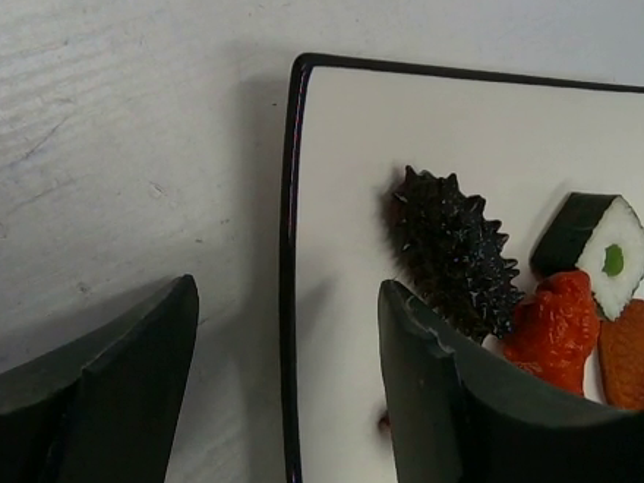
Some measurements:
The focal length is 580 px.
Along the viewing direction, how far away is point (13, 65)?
approximately 12.2 centimetres
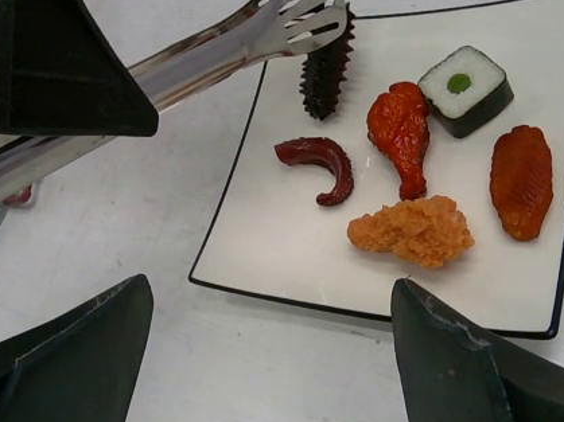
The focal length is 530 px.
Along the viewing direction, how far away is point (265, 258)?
approximately 33.4 centimetres
